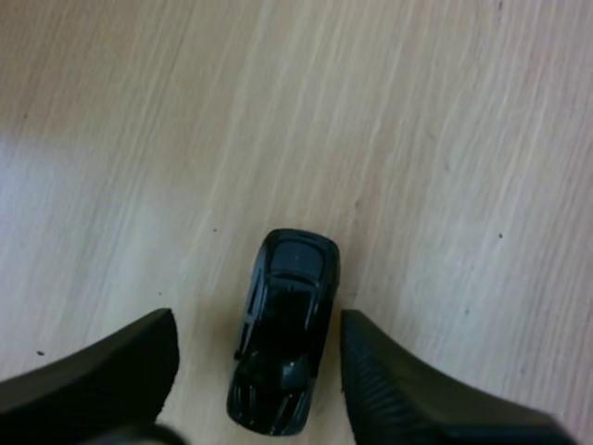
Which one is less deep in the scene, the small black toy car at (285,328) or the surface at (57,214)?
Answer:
small black toy car at (285,328)
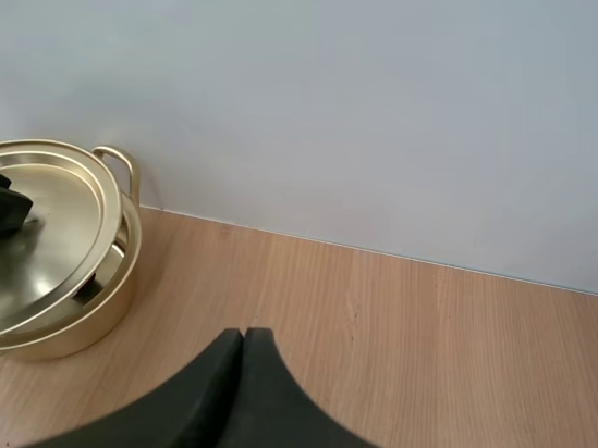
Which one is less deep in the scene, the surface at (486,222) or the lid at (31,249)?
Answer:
lid at (31,249)
